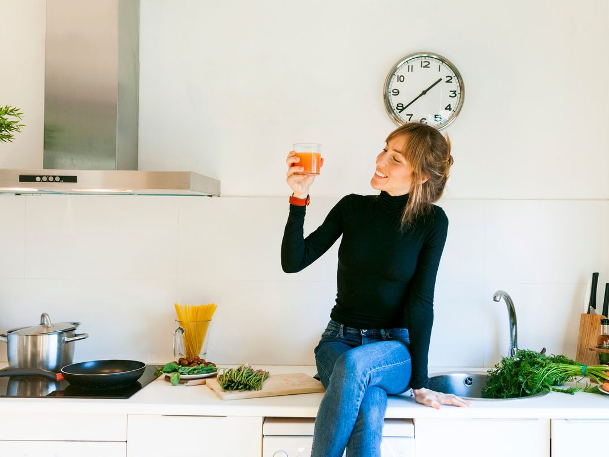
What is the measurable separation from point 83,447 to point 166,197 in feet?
3.58

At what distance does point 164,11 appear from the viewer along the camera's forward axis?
249 centimetres

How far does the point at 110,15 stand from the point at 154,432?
5.40ft

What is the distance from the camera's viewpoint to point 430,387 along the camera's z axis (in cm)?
222

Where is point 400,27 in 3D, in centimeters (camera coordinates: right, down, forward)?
(44, -91, 244)

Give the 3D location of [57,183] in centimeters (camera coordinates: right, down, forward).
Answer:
(-89, -16, 195)

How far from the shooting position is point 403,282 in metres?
1.96

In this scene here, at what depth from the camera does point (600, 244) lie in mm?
2398

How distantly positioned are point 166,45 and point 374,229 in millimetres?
1320

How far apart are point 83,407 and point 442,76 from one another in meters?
1.95

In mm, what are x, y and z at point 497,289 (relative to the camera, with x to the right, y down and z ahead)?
(867, 275, 2404)

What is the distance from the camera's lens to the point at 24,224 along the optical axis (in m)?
2.48

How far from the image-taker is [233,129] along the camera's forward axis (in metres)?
2.47

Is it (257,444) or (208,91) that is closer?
(257,444)

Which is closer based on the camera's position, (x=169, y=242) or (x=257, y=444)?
(x=257, y=444)

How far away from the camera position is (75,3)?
2239 millimetres

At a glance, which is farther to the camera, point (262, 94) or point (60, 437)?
point (262, 94)

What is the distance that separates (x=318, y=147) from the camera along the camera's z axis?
1775 millimetres

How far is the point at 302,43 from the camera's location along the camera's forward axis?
246 cm

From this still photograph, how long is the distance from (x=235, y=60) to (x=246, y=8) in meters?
0.24

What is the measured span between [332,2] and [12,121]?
5.00 ft
